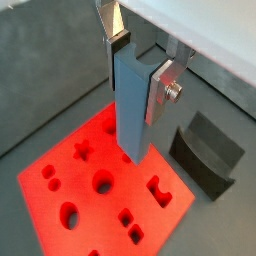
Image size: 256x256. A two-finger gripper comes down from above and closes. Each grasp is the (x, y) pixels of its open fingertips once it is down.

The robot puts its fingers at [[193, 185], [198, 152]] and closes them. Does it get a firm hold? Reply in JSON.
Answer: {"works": true}

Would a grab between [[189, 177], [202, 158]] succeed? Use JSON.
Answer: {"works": true}

